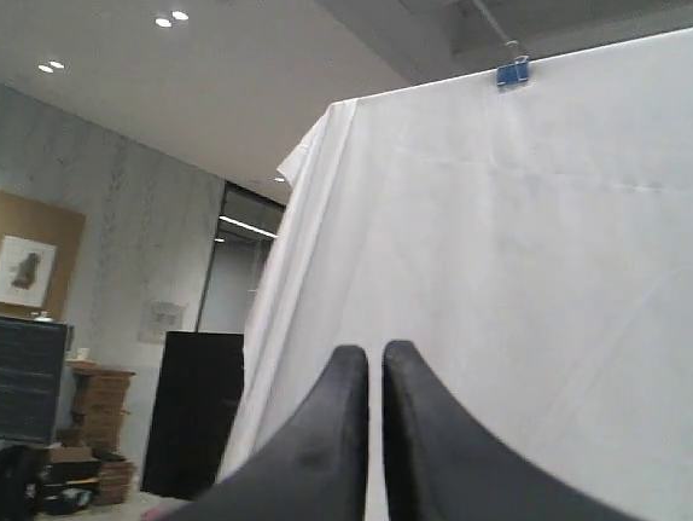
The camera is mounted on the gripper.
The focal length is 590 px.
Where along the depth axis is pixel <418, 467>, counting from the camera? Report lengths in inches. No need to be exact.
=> 3 in
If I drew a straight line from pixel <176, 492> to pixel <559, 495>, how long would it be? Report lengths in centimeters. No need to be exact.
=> 156 cm
